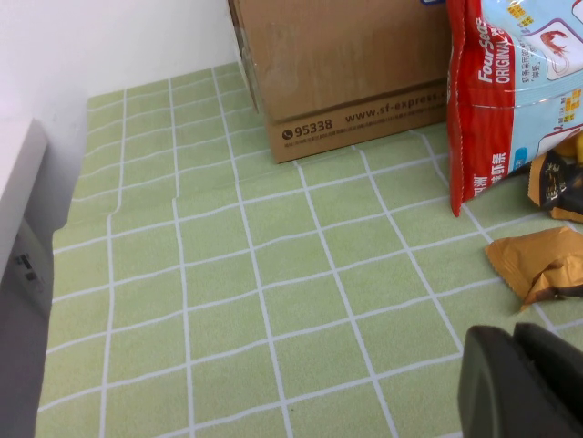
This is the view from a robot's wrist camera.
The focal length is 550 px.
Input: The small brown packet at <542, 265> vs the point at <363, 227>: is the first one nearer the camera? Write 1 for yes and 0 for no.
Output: 1
